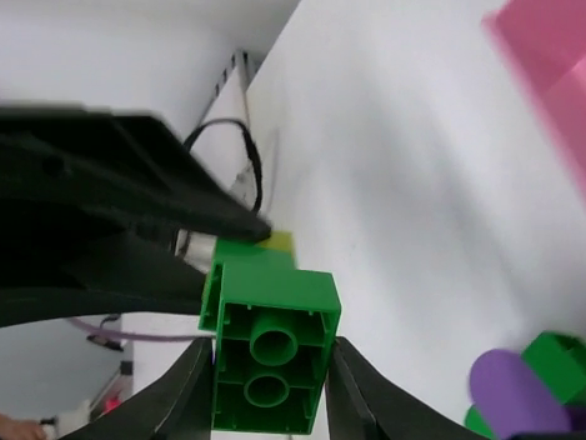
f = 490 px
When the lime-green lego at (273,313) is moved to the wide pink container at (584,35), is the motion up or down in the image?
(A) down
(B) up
(B)
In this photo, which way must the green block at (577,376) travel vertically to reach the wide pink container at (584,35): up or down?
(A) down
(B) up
(B)
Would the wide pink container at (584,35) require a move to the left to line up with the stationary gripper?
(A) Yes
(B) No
(A)
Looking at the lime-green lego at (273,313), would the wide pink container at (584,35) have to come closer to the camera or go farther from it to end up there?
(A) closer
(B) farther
(A)
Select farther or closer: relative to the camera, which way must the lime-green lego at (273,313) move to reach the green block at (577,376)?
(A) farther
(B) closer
(A)
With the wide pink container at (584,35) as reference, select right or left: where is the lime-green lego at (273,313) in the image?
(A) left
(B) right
(A)
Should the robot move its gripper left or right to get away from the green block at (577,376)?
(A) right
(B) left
(B)
